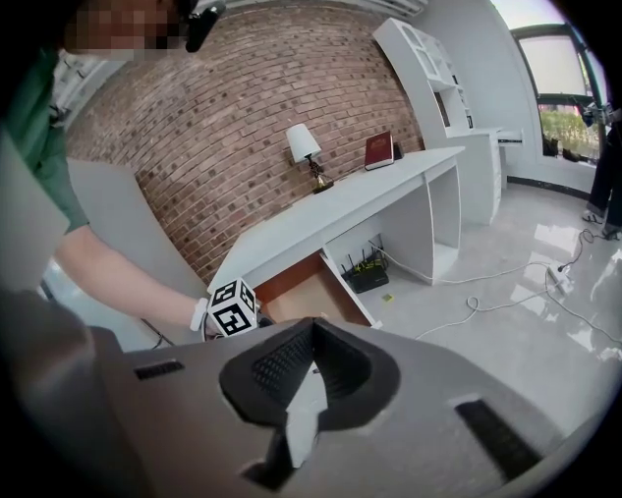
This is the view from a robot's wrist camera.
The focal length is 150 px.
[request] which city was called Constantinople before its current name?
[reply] Istanbul
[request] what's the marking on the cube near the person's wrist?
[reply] It has black-and-white square fiducial-style markers on its faces.
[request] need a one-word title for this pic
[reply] Workspace
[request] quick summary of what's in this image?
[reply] A fisheye view over a gripper shows a person in green reaching toward an open drawer of a white desk against a brick wall.
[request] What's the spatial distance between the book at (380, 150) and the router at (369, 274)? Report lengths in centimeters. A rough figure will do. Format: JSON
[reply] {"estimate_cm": 81}
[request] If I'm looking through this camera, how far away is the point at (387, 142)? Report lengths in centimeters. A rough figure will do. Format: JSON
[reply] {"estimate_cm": 62}
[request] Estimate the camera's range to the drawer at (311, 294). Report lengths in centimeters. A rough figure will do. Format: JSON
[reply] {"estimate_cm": 52}
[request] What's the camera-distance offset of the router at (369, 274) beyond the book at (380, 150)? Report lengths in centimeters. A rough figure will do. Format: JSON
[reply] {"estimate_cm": 39}
